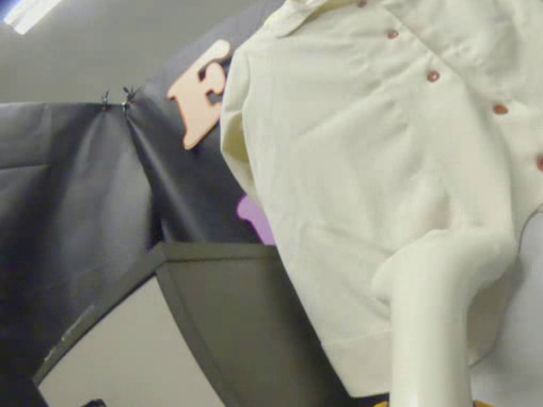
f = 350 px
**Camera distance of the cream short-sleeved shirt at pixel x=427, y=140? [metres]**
Approx. 0.287 m.

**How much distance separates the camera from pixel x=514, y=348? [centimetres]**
Approx. 19.4 cm.

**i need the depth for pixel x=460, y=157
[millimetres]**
Approx. 263 mm.

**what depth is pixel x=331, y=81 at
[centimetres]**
Approx. 37.1 cm.

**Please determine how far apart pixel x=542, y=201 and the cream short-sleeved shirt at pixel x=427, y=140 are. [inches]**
Approx. 4.7 in.

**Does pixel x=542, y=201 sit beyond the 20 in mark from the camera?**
No.

